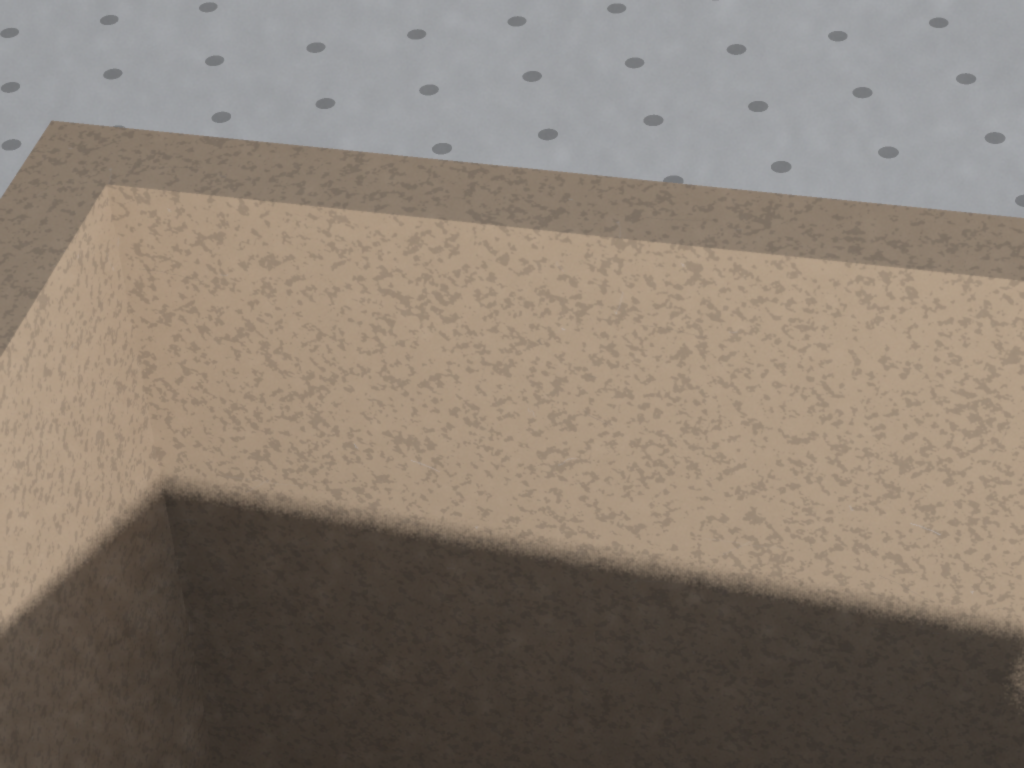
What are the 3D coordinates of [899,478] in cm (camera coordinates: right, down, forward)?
(4.2, 1.0, 31.0)

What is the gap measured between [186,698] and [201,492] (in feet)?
0.107

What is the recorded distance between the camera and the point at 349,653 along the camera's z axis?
351mm

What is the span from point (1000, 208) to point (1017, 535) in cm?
27.9

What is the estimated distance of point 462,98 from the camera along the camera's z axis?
62.4 cm

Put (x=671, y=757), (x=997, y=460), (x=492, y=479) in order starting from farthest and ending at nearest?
1. (x=671, y=757)
2. (x=492, y=479)
3. (x=997, y=460)

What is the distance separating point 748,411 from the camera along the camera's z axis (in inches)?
12.19

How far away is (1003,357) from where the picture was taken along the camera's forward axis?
0.296 m

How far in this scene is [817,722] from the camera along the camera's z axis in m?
0.338

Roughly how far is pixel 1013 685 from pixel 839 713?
0.071 ft

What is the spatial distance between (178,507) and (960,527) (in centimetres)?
9.4

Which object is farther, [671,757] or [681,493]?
[671,757]

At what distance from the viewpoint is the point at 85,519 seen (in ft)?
1.042

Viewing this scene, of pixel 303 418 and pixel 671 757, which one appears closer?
pixel 303 418

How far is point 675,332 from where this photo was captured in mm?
305

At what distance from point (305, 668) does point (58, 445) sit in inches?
2.37

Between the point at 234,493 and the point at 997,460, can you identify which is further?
the point at 234,493

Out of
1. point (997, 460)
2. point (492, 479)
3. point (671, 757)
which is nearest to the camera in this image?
point (997, 460)

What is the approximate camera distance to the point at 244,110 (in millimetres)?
626

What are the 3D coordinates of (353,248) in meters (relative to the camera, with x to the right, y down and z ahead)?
(-0.017, -0.015, 0.309)

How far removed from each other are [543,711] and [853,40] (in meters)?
0.315

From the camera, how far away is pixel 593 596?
33.4cm

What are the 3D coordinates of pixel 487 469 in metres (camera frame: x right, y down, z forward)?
(-0.003, 0.010, 0.325)
